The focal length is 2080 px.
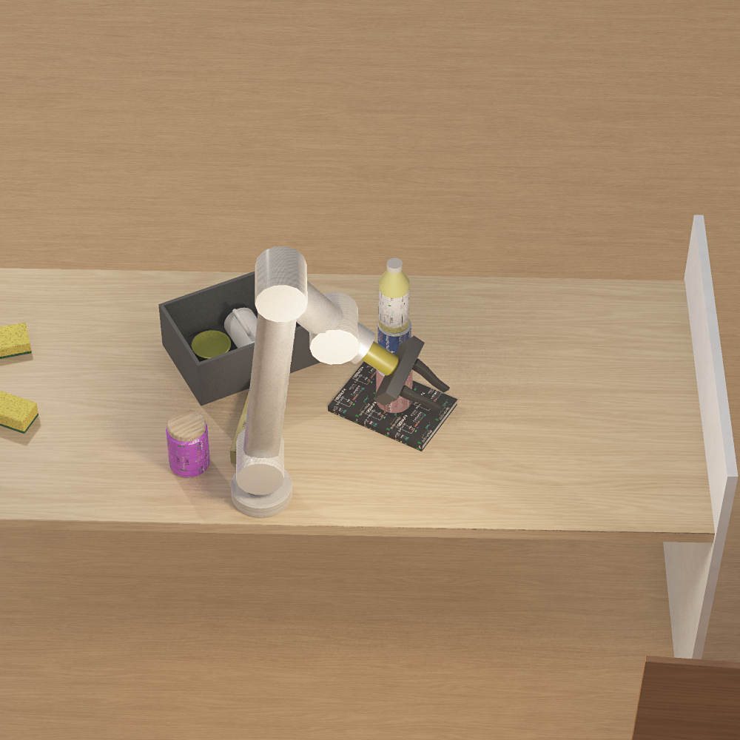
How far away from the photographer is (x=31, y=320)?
175.83 inches

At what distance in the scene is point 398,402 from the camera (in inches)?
166.75

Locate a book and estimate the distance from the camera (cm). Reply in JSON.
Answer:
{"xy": [391, 425], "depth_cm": 423.8}

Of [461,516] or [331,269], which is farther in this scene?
[331,269]

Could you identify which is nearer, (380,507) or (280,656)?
(380,507)

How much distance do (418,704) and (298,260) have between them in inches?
49.36

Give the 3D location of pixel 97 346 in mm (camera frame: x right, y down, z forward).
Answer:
(-579, -49, 4413)

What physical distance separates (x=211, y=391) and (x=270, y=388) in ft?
1.463

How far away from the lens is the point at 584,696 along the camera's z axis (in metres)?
4.541

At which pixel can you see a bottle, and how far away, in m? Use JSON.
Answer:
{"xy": [394, 297], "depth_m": 4.025}

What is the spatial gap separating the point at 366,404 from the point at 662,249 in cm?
153.4

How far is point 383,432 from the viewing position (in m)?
4.235

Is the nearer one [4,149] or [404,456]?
[404,456]

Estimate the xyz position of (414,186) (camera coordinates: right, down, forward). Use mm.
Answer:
(121, -505, 5710)

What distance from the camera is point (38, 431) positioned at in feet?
13.923

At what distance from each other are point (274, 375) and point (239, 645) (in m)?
1.008

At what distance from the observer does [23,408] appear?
4.239 metres

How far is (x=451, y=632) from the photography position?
4660mm

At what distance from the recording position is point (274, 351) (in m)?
3.787
